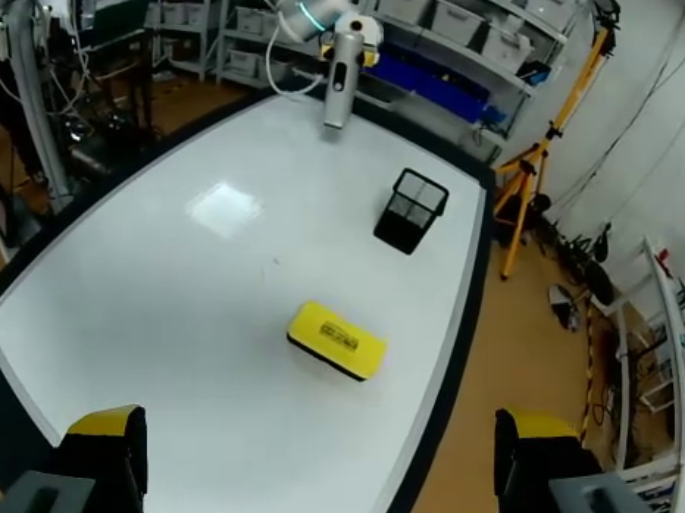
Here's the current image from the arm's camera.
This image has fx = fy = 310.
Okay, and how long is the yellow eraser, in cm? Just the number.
10.9
